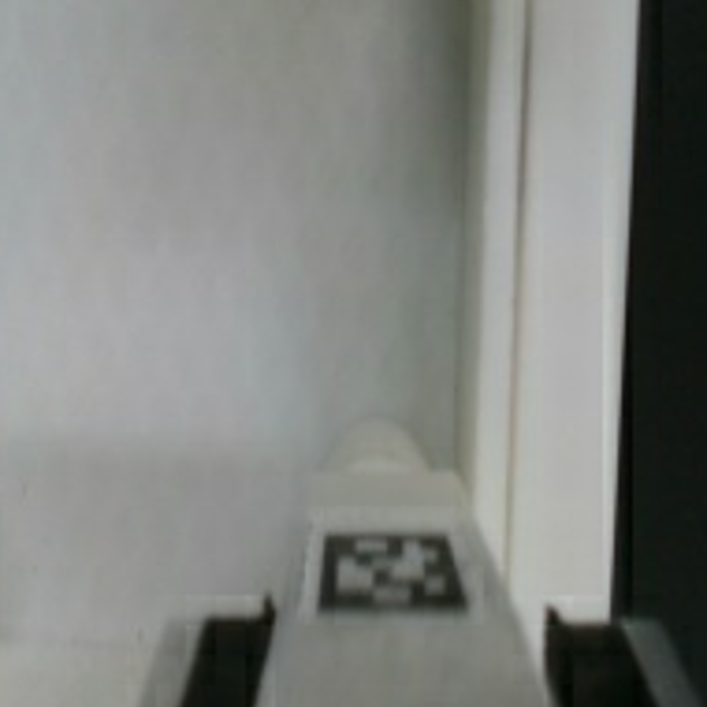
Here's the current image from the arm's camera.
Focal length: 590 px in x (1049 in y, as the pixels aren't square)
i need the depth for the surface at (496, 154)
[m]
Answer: 0.114
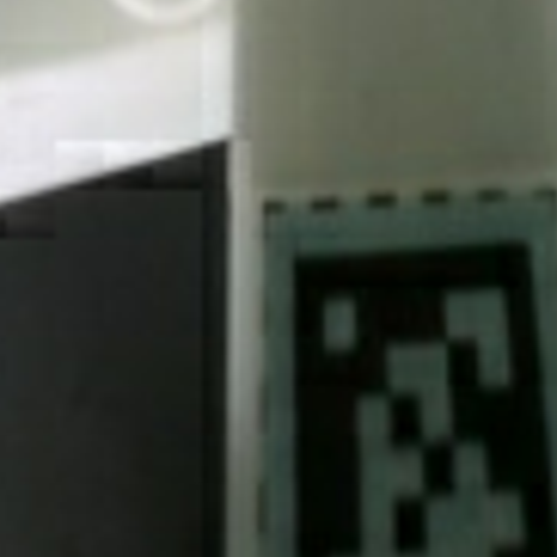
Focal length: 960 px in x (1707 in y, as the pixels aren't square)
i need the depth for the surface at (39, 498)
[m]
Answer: 0.391
